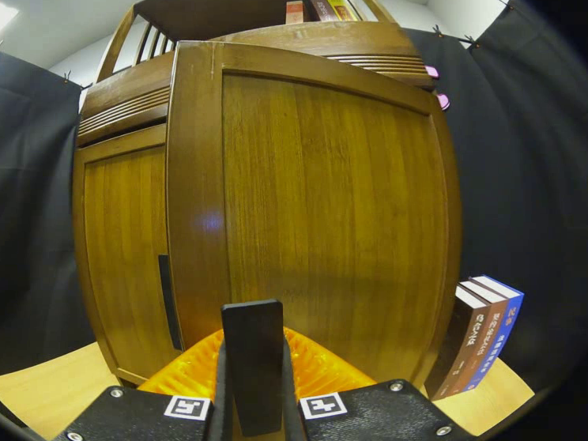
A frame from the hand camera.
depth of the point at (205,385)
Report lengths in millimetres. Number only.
77
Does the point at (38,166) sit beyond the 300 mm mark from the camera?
Yes.
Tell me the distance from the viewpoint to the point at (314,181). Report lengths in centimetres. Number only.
18.6
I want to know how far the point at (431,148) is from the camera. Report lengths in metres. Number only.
0.247
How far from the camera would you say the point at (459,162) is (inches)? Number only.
30.4
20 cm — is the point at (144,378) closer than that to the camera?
No.
